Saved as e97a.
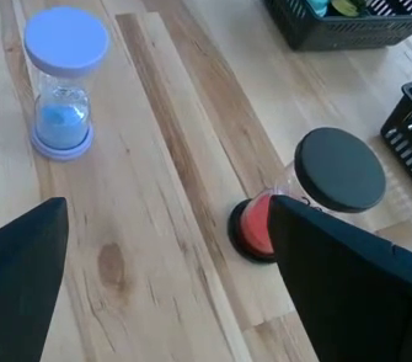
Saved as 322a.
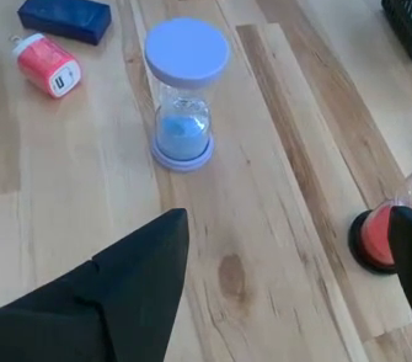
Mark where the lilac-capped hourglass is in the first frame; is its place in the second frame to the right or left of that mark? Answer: right
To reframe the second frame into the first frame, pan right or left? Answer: right
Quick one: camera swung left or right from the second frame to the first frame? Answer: right
